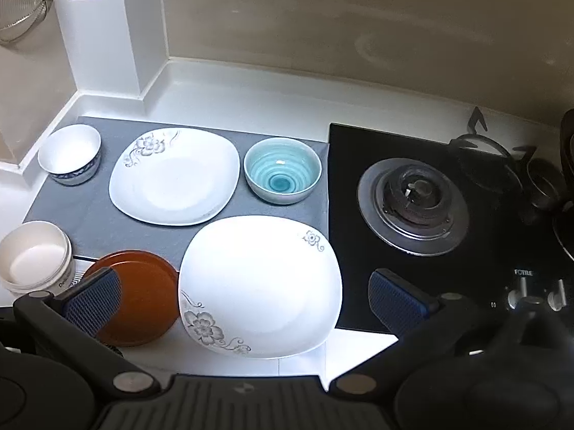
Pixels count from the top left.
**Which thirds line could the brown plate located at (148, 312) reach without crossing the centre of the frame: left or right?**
left

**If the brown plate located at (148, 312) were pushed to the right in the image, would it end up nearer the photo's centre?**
yes

